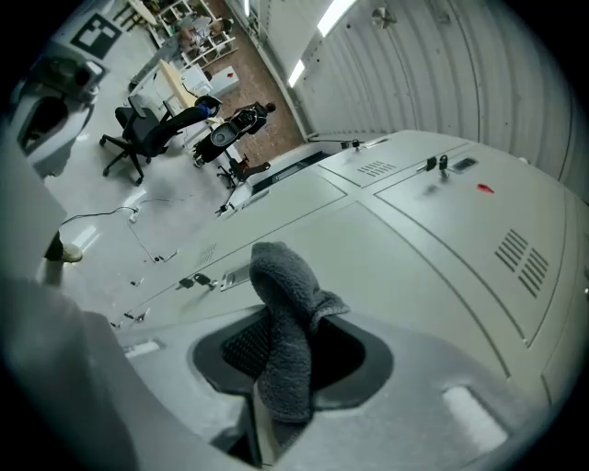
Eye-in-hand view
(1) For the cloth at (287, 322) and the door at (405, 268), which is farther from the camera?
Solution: door
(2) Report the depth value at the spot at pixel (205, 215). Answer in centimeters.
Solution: 192.1
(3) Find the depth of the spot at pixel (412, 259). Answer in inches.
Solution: 4.4
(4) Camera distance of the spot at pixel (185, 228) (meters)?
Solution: 1.430
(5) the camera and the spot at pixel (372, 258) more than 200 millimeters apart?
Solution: No
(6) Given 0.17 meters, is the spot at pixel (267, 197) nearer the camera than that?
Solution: No
